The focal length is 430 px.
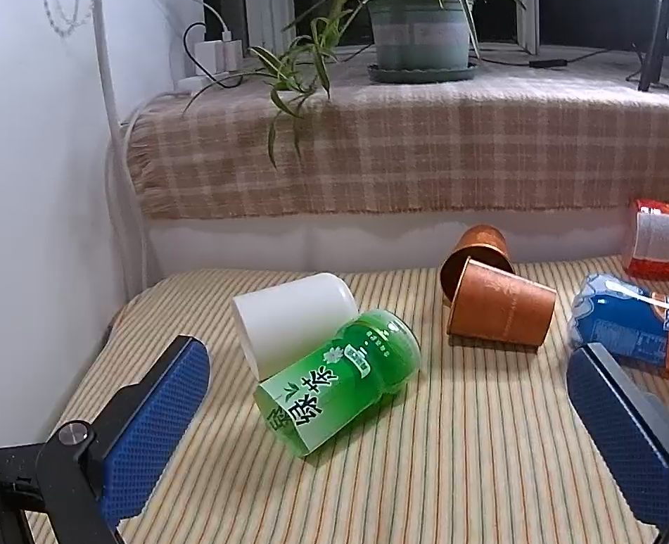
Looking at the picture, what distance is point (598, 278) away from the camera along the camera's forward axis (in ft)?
1.054

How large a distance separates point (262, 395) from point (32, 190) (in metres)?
0.314

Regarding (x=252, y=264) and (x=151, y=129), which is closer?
(x=151, y=129)

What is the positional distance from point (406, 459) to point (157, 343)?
10.94 inches

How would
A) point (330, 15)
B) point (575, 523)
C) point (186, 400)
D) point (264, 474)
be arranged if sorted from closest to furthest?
point (186, 400)
point (575, 523)
point (264, 474)
point (330, 15)

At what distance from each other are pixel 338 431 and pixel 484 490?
116 millimetres

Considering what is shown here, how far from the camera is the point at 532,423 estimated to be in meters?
0.288

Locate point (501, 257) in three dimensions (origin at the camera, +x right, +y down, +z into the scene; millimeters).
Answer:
(153, -12, 378)

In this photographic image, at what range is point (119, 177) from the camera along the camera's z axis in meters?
0.499

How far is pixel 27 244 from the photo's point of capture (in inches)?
14.08

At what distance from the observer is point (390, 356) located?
12.04 inches

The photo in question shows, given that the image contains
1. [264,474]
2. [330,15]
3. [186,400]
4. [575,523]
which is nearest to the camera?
[186,400]

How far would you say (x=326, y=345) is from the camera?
314 mm

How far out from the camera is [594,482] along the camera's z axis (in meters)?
0.230

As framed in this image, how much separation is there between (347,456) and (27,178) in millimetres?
391

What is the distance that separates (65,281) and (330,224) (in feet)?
1.051

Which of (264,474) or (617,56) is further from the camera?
(617,56)

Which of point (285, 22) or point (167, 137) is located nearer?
point (167, 137)

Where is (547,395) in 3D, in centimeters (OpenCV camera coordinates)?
(16.6, 10.3, 30.6)

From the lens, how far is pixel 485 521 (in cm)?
22.9

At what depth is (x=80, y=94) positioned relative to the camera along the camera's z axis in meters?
0.413

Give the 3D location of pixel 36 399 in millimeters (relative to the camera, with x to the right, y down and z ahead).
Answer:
(-310, 139, 357)

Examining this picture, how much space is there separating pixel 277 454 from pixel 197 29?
24.41 inches
